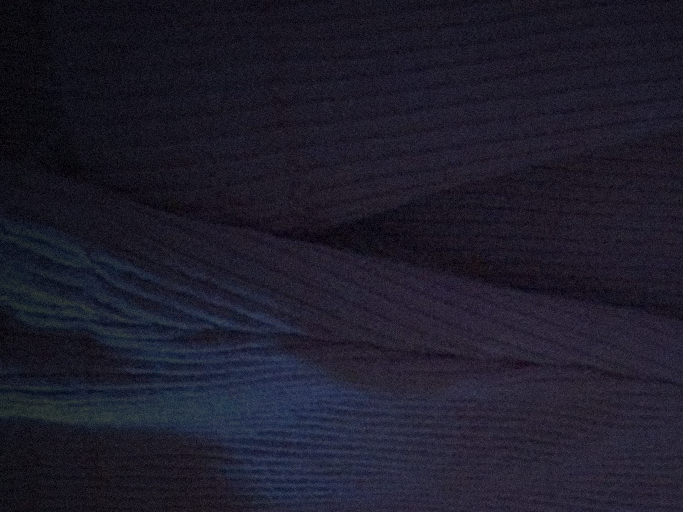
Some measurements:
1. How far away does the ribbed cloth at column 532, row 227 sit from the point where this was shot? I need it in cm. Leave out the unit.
9.4
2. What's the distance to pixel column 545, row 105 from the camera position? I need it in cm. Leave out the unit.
8.4
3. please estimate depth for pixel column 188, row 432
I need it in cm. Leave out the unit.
9.9
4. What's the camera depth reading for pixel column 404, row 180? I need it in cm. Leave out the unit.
8.6
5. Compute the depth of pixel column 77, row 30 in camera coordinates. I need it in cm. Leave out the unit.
8.3
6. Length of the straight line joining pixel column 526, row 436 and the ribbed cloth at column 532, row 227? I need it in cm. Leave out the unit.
2.5
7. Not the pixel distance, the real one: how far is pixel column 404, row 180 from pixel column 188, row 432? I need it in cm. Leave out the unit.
3.9
